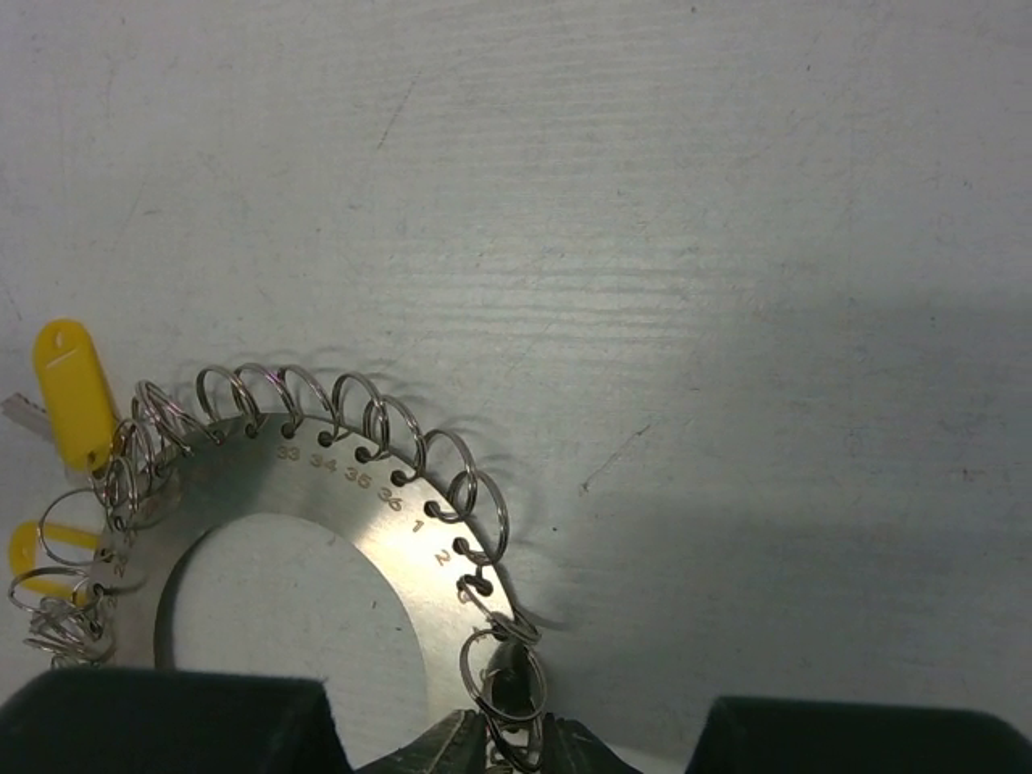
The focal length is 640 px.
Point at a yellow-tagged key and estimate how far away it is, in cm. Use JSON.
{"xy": [76, 395], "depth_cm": 18.4}
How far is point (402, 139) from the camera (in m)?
0.15
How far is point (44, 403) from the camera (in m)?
0.19
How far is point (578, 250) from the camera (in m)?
0.14
